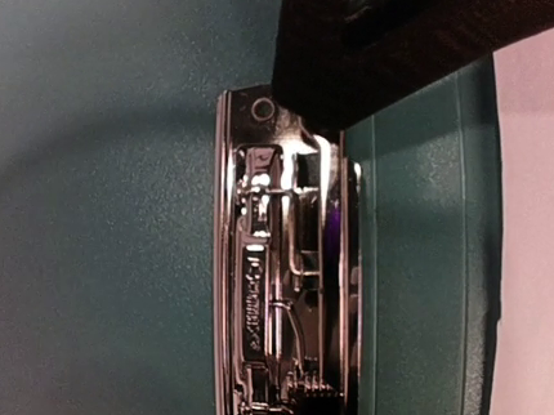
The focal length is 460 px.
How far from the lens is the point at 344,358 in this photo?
0.093m

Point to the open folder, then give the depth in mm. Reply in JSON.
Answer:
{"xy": [57, 227], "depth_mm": 109}

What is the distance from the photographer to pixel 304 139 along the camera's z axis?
0.100 metres

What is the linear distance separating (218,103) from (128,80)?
26mm

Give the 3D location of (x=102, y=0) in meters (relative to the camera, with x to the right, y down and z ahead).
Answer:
(-0.050, -0.057, 0.112)

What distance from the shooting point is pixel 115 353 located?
0.105 metres

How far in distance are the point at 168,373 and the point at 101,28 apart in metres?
0.091

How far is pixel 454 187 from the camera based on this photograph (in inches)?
3.81

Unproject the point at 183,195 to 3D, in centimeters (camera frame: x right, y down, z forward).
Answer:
(-2.2, -0.3, 10.5)

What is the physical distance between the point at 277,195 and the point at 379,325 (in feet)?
0.120

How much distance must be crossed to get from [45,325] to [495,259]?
11.3 centimetres

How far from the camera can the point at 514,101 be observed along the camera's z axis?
0.096m

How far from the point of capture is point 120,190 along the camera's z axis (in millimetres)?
107

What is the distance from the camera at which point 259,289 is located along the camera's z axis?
9.9 cm

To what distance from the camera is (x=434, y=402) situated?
0.308 ft
